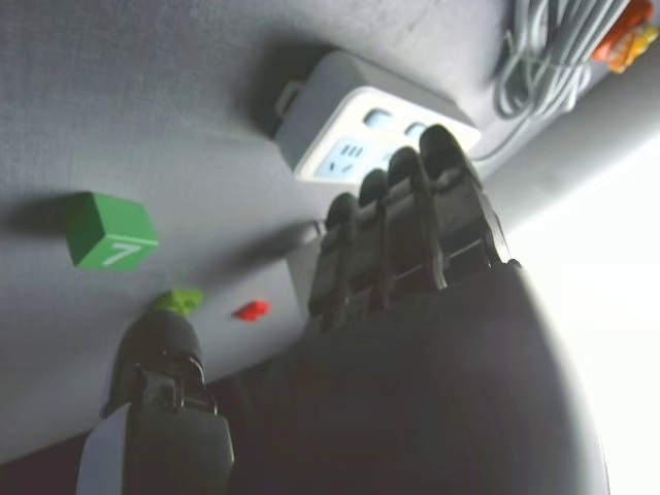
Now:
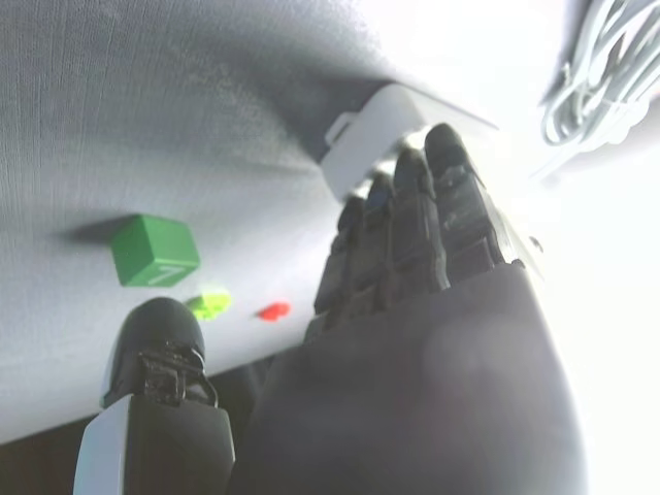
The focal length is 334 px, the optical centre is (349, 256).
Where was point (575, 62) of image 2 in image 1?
[516, 29]
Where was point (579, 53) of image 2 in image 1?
[517, 19]
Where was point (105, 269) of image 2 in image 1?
[61, 256]
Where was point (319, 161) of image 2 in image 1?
[273, 135]
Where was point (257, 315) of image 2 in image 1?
[234, 314]
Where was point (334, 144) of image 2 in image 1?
[285, 116]
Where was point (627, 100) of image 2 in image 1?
[569, 62]
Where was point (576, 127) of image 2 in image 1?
[528, 97]
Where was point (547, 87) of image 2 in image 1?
[493, 58]
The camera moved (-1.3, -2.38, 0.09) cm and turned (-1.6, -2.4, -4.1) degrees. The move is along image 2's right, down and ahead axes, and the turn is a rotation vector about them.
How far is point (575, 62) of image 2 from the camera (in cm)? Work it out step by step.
Same point in image 1: (516, 29)
Lens distortion: small
With the camera's turn undone = (516, 29) rotated by (1.6, 2.4, 4.1) degrees = (554, 23)
Parallax in y = 23 − 62 = -39 px
Pixels from centre = 23 − 256 = -233 px
Depth = (focal length × move down − pixels from centre × move ahead) / parallax = (334 × (-2.38) − (-233) × 0.09) / (-39) = (-794.92 − (-20.97)) / (-39) = -773.95 / (-39) = 19.8 cm
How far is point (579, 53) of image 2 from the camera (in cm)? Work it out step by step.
Same point in image 1: (517, 19)
Lens distortion: small
With the camera's turn undone = (517, 19) rotated by (1.6, 2.4, 4.1) degrees = (556, 13)
Parallax in y = 13 − 53 = -40 px
Pixels from centre = 13 − 256 = -243 px
Depth = (focal length × move down − pixels from centre × move ahead) / parallax = (334 × (-2.38) − (-243) × 0.09) / (-40) = (-794.92 − (-21.87)) / (-40) = -773.05 / (-40) = 19.3 cm
